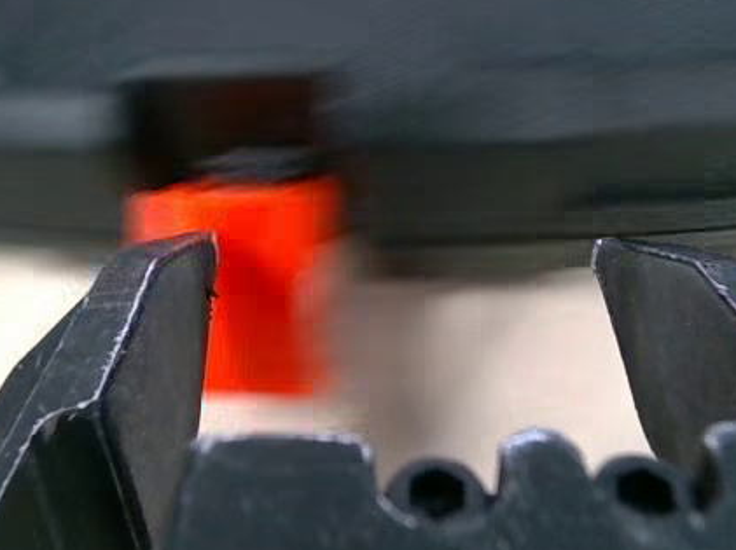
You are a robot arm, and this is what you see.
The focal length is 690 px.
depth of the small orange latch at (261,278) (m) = 0.115
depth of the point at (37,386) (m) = 0.062
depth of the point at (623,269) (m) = 0.096
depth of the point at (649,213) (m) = 0.125
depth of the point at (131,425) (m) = 0.065
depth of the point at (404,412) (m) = 0.124
